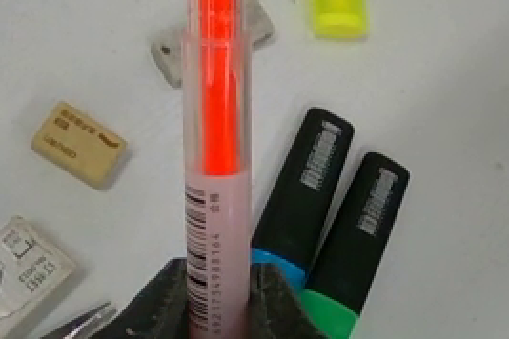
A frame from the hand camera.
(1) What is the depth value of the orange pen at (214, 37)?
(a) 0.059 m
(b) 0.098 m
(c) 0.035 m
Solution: b
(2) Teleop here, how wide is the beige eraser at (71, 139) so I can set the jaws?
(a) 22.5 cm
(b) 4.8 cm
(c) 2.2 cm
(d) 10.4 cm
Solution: c
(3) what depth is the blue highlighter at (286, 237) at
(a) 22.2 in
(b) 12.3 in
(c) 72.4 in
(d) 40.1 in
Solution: b
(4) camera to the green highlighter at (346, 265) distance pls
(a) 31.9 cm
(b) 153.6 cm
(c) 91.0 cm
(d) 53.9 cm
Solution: a
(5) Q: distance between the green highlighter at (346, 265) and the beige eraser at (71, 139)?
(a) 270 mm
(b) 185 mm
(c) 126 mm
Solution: c
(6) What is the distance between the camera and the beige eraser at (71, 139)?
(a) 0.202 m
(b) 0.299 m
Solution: b
